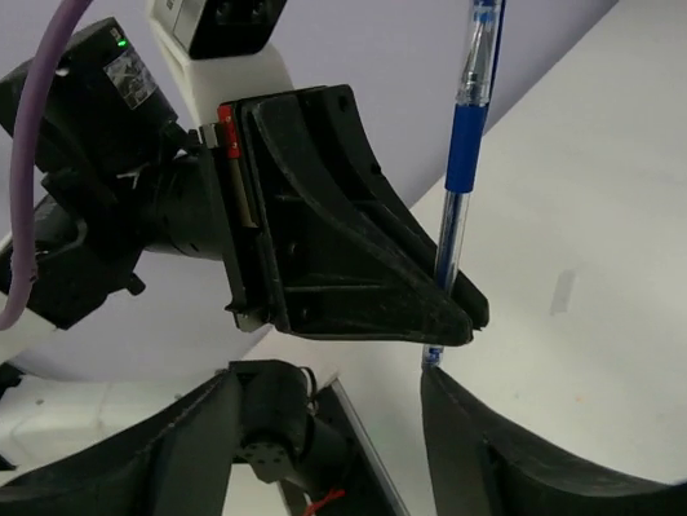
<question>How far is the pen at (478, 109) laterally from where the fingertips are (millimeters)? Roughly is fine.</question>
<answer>right 48</answer>
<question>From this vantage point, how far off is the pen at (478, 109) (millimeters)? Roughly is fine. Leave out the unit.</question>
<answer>165</answer>
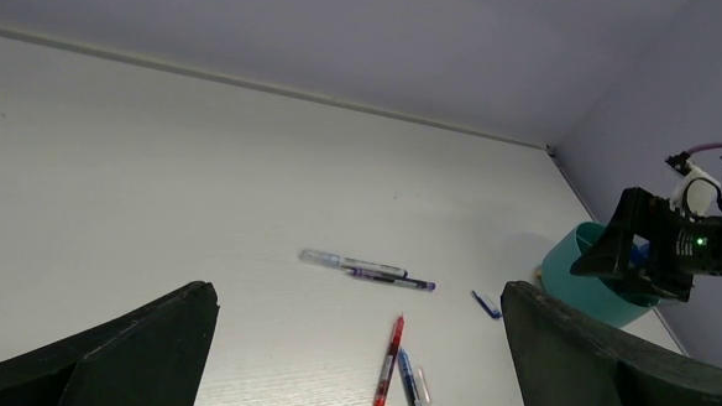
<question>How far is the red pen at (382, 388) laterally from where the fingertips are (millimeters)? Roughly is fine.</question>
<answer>right 12</answer>
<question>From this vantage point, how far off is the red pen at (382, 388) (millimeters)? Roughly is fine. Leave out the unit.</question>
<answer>481</answer>
